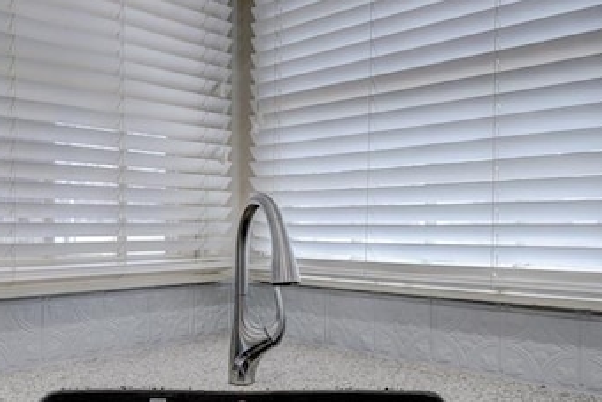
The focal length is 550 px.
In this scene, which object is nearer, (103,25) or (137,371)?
(137,371)

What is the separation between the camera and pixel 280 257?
1.13 meters

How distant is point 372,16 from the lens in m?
1.53

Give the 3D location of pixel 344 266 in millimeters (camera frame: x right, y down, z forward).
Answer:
(114, 186, 1533)

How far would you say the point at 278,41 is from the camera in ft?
5.74

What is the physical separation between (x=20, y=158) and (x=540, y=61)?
116 cm

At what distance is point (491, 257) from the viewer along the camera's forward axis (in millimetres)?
1294

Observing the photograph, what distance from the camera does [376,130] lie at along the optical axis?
1.51 meters

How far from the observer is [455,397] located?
1.11 m

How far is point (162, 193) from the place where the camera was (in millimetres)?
1543

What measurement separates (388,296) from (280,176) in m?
0.51

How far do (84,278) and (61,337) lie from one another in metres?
0.15

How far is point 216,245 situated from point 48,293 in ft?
1.99

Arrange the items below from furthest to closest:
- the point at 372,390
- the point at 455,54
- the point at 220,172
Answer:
the point at 220,172 > the point at 455,54 > the point at 372,390

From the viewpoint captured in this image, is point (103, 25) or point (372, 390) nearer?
point (372, 390)

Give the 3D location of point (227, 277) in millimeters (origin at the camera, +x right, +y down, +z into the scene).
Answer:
(-238, 244, 1707)

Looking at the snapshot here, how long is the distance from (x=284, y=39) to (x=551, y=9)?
0.75 metres

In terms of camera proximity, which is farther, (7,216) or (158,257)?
(158,257)

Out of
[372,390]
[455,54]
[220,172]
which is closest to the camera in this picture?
[372,390]

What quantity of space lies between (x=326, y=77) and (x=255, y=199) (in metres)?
0.54

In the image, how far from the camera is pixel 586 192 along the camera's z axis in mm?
1178

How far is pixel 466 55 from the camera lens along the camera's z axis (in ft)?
4.47

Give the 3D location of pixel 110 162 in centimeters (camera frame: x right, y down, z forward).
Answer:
(-51, -10, 141)
